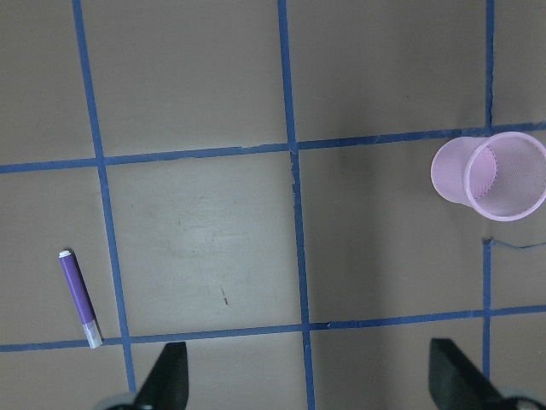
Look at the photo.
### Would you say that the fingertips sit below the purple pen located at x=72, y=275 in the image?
yes

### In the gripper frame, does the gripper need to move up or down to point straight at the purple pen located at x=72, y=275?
down

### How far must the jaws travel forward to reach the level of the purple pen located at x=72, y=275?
13.2 inches

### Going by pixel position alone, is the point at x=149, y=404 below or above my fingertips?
below

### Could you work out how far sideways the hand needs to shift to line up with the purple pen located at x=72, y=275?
left by 10.8 inches

